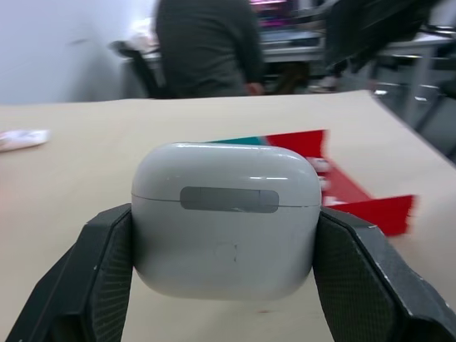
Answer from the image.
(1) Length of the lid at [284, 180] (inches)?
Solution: Approximately 1.9 inches
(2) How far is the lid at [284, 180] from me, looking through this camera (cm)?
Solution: Approximately 8.3 centimeters
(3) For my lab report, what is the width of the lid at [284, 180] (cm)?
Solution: Approximately 1.5 centimeters
